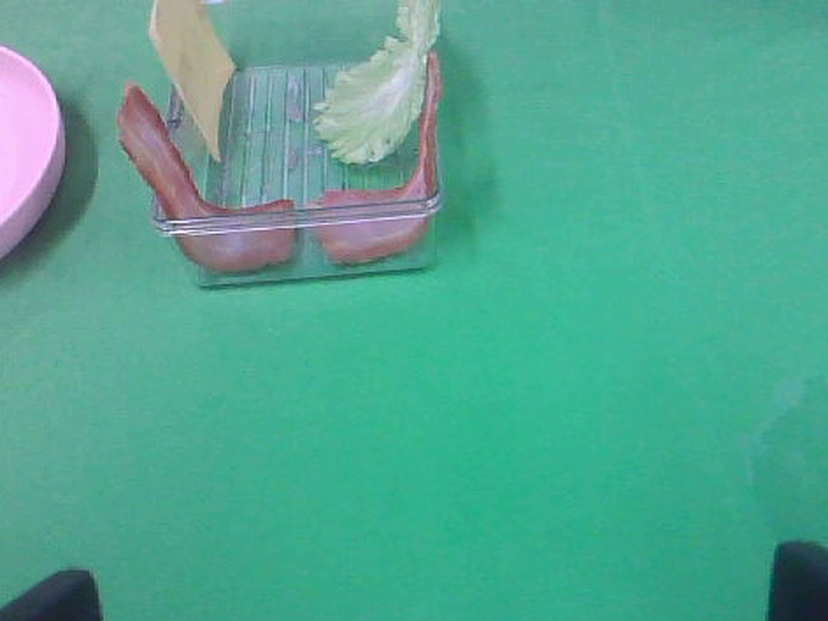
**Question:** If we want the gripper closer to the cheese slice at (195, 57), do we nudge it right or left?
**Answer:** Left

**Question:** Relative to the bacon at (144, 135), is the gripper on the right? Write 1 for yes and 0 for no.
**Answer:** 1

**Question:** would the gripper's fingertips end up beyond the cheese slice at (195, 57) after going 23 cm forward? Write 1 for yes and 0 for no.
**Answer:** 0

**Question:** If the gripper moves 20 cm straight forward, do its fingertips undershoot the position level with the bacon at (144, 135)? Write 1 for yes and 0 for no.
**Answer:** 1

